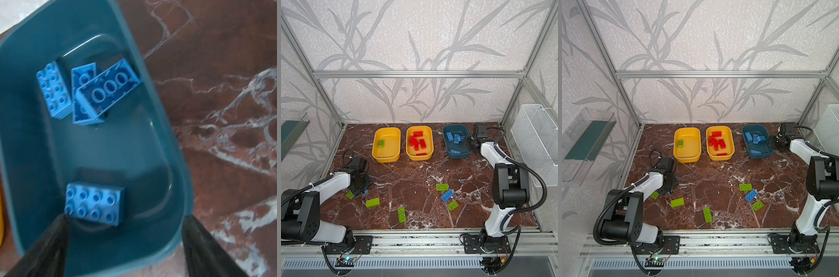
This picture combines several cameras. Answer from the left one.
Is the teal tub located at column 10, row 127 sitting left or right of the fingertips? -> Left.
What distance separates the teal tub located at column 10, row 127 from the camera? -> Roughly 20.2 centimetres from the viewpoint.
